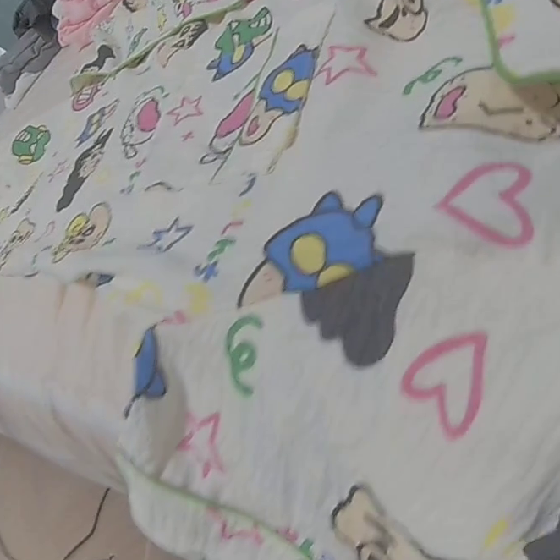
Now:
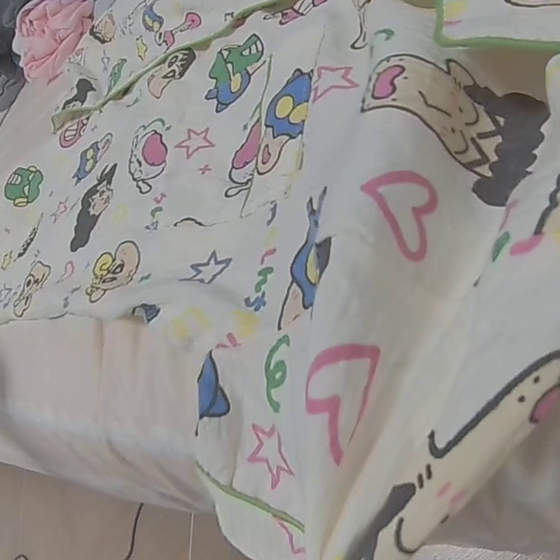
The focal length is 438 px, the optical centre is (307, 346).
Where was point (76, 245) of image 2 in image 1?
[61, 205]
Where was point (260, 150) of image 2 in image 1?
[247, 120]
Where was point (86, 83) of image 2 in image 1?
[107, 49]
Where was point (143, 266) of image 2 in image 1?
[111, 229]
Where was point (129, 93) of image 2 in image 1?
[143, 61]
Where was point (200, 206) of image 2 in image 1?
[174, 171]
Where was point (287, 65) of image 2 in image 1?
[292, 40]
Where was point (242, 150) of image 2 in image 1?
[228, 119]
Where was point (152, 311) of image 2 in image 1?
[105, 277]
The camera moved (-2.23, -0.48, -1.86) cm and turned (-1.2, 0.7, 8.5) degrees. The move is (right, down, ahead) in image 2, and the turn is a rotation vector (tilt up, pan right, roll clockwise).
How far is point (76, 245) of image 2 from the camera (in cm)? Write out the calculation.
Same point in image 1: (61, 205)
Lens distortion: too large to triangulate
Estimated depth: about 28.7 cm
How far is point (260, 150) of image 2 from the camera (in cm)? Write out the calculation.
Same point in image 1: (247, 120)
Lens distortion: too large to triangulate
Estimated depth: about 19.1 cm
